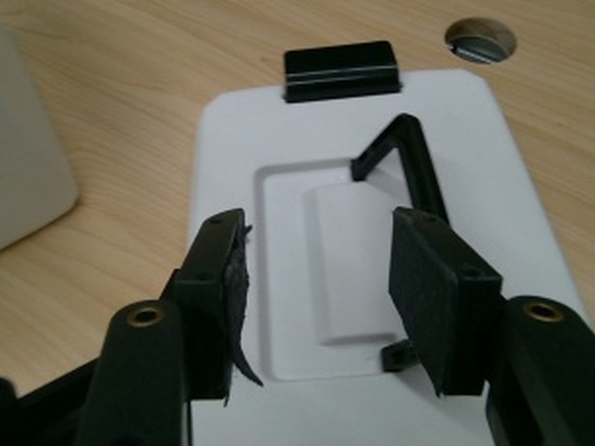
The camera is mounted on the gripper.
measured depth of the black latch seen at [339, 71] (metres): 0.24
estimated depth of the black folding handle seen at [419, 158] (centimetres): 18
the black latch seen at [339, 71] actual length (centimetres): 6
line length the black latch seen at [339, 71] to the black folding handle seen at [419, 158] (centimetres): 9
